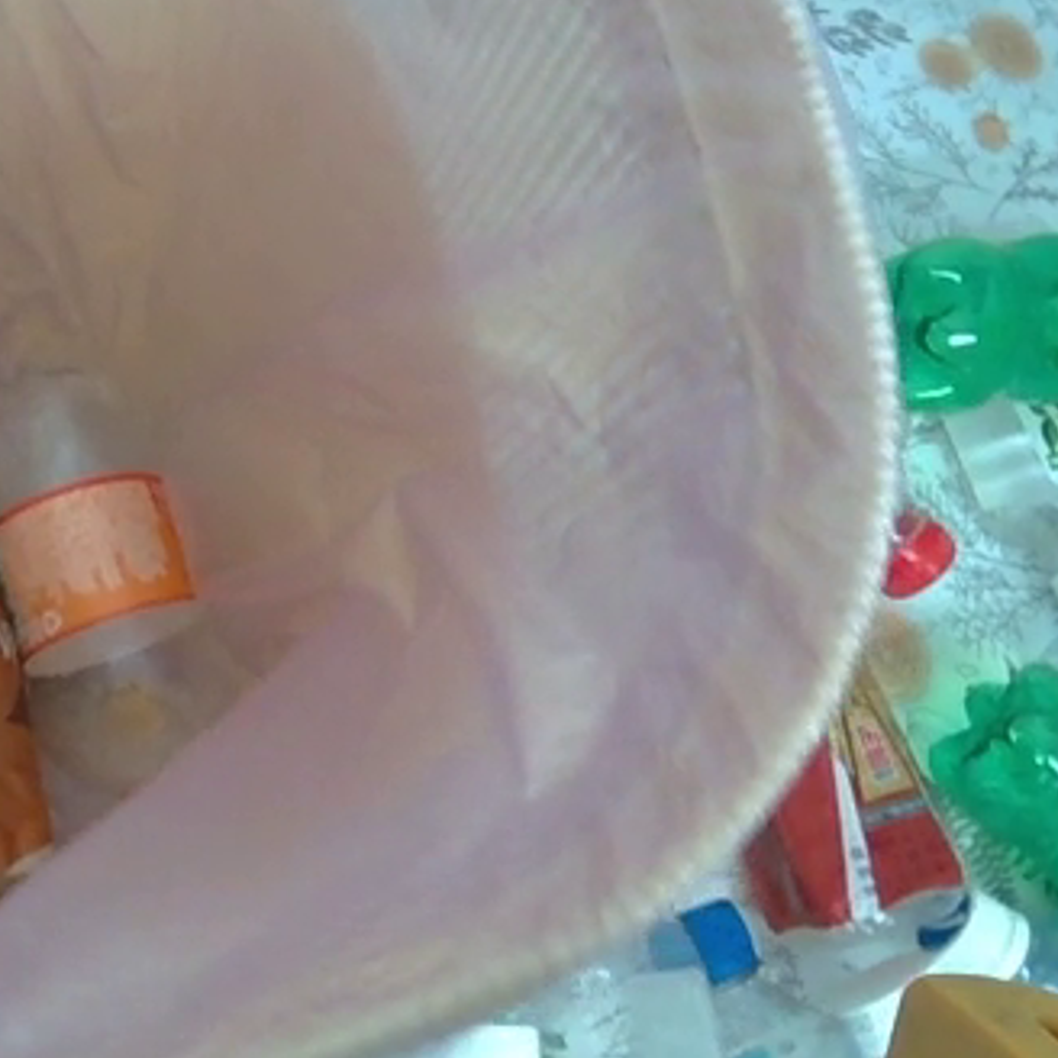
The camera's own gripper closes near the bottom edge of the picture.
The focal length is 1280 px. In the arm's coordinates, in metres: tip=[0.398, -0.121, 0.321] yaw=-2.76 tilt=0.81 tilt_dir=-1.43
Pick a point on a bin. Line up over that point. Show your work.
Bin: at (833, 349)
Spot straight below the gripper: (334, 1044)
Offset right in the picture ≈ 0.060 m
Offset up in the picture ≈ 0.075 m
Picture right, in the arm's axes = (cos(yaw), sin(yaw)) = (cos(-2.76), sin(-2.76)) = (-0.928, -0.372)
Picture up, in the arm's axes = (-sin(yaw), cos(yaw)) = (0.372, -0.928)
Move = offset right * picture right + offset up * picture up = 0.060 * (-0.928, -0.372) + 0.075 * (0.372, -0.928) = (-0.028, -0.092) m
New position = tip + move = (0.398, -0.121) + (-0.028, -0.092) = (0.370, -0.213) m
Length of the move = sqrt((-0.028)^2 + (-0.092)^2) = 0.096 m
Already lined up (within 0.02 m)? 0.096 >= 0.02, so no
